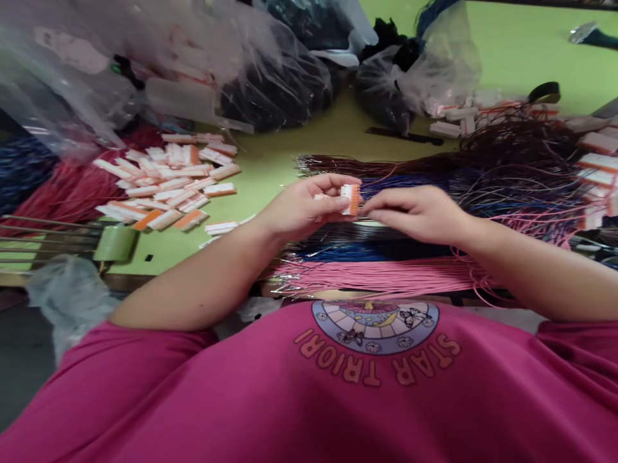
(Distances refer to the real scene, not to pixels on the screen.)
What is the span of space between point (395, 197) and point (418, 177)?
0.605 ft

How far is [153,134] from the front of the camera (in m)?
0.406

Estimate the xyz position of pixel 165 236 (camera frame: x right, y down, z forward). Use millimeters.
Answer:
(-216, 11, 371)

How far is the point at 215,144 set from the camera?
387mm

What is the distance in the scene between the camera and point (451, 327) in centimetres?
16.0

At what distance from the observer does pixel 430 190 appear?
0.165 metres

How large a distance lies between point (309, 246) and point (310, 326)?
14.6 centimetres

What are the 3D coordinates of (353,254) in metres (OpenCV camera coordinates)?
(0.068, 0.047, 0.299)

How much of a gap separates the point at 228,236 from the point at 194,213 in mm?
142

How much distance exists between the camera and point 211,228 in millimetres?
342

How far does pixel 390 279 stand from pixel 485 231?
15.6 cm

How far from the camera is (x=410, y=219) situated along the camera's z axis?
18.0cm

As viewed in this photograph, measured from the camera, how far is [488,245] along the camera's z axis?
162 mm

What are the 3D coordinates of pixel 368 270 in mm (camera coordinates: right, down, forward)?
(87, 76, 282)

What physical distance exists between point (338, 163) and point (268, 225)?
0.668 ft

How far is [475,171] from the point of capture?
10.19 inches

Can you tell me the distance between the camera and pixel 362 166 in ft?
1.089
